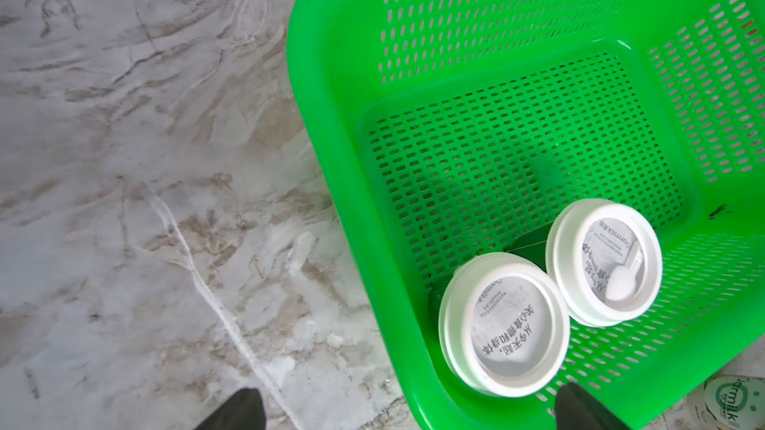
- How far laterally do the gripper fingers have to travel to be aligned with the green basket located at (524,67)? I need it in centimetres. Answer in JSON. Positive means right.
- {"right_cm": 10.4}
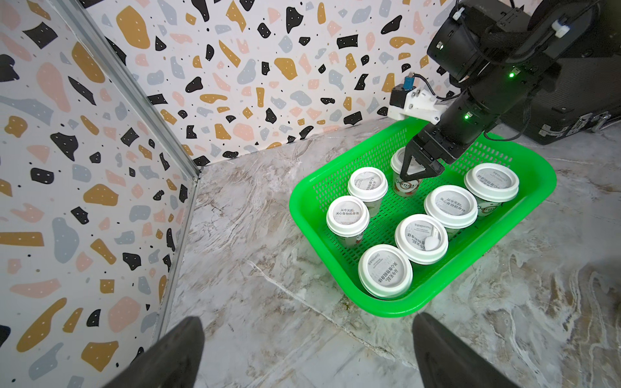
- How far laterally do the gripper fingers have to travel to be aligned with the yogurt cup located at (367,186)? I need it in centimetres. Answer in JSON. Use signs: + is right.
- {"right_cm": 11.1}
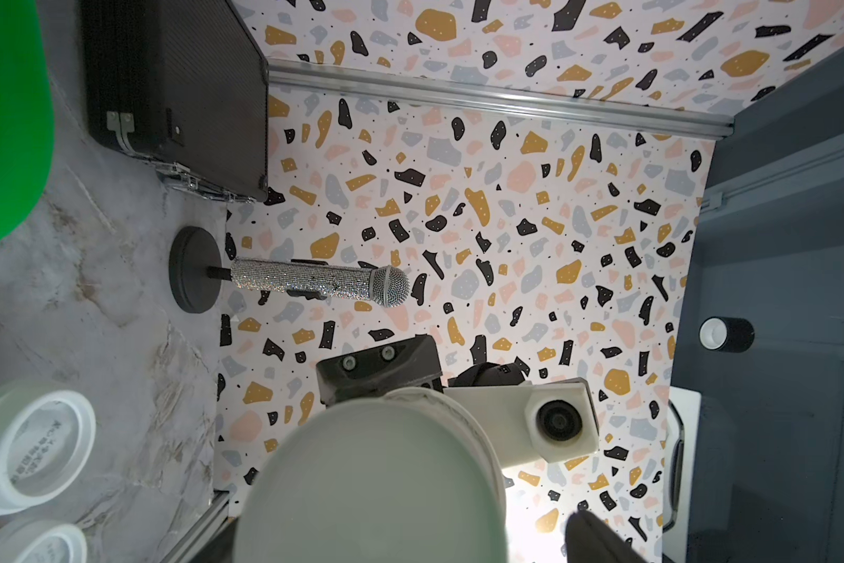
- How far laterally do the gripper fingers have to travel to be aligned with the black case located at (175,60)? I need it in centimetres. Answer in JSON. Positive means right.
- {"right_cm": -22.1}
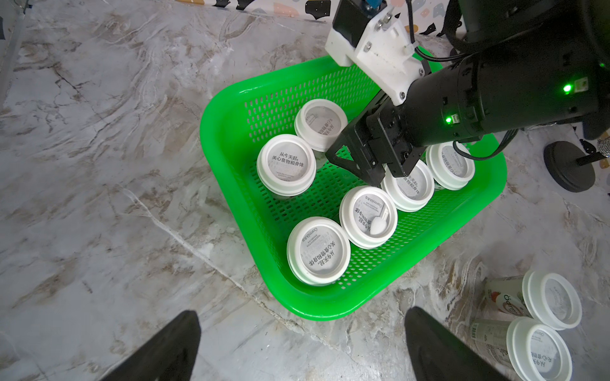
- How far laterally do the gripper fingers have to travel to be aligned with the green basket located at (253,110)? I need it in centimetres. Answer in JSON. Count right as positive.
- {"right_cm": -6.3}
